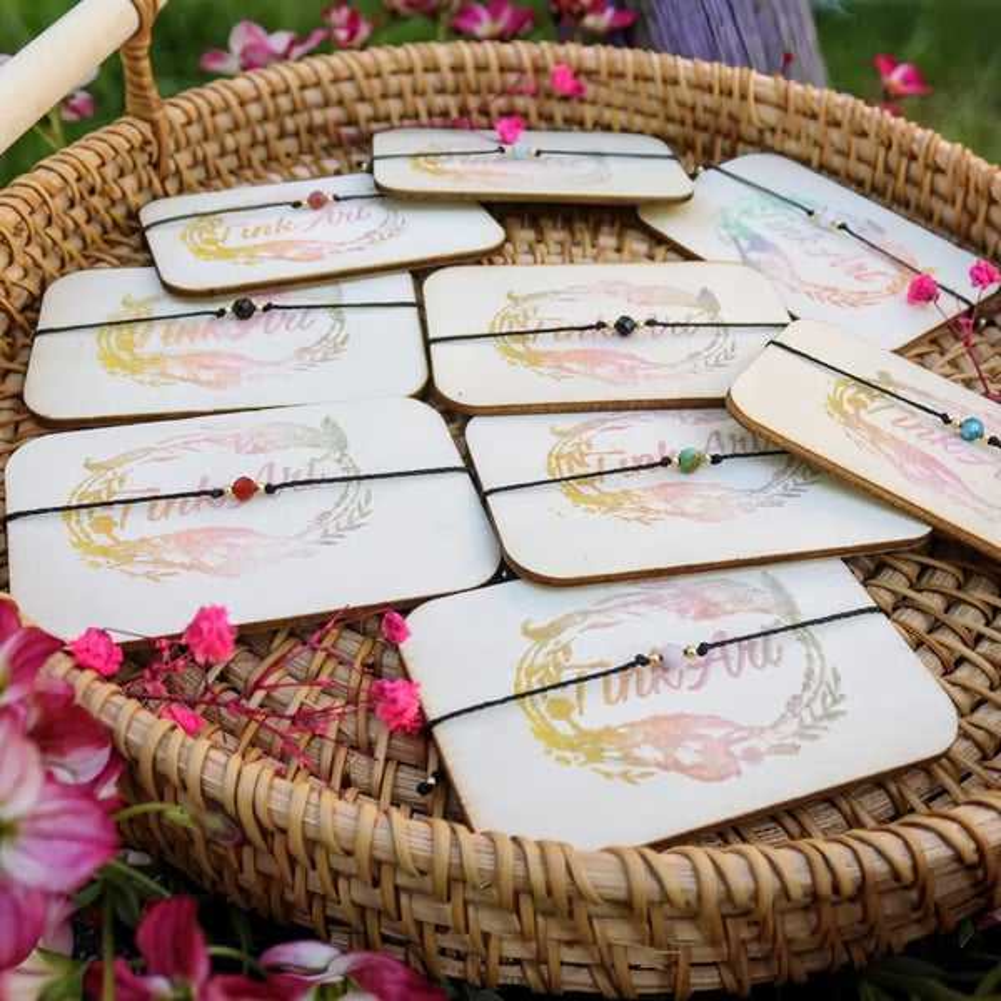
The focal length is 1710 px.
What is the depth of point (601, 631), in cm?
30.1
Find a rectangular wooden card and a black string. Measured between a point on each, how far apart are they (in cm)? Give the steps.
Rectangular wooden card: pixel (668, 706), depth ≈ 29.1 cm
Black string: pixel (644, 663), depth ≈ 29.4 cm
Difference across the image ≈ 0.8 cm
Depth difference = 29.4 - 29.1 = 0.3 cm
Distance = √(difference across the image² + depth difference²) = √(0.8² + 0.3²) = 0.9 cm
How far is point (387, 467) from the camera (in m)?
0.323
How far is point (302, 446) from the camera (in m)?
0.327
